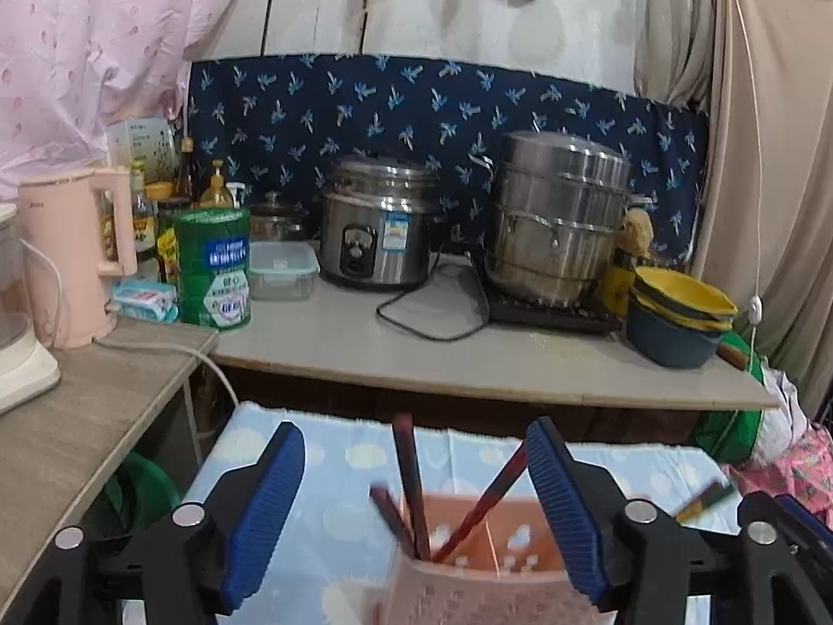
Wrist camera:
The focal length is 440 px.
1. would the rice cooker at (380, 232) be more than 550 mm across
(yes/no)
No
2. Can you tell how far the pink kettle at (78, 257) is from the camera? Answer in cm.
Approx. 47.0 cm
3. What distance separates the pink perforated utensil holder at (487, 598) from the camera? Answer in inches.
Approx. 8.5 in
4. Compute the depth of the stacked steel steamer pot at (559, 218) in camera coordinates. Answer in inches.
Approx. 29.6 in
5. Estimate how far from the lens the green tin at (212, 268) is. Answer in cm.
Approx. 61.8 cm
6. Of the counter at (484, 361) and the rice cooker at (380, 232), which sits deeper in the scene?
The rice cooker
